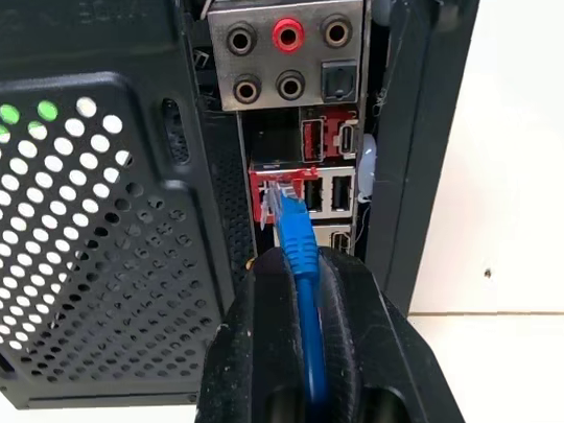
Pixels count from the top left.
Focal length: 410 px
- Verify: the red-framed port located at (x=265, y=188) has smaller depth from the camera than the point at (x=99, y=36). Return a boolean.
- False
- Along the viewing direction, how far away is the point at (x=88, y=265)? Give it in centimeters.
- 14.3 cm
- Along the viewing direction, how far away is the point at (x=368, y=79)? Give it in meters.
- 0.113 m
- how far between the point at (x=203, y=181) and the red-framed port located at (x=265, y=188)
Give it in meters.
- 0.020 m
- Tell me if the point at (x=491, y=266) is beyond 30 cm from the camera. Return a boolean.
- False
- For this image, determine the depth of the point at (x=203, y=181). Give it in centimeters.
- 12.6 cm
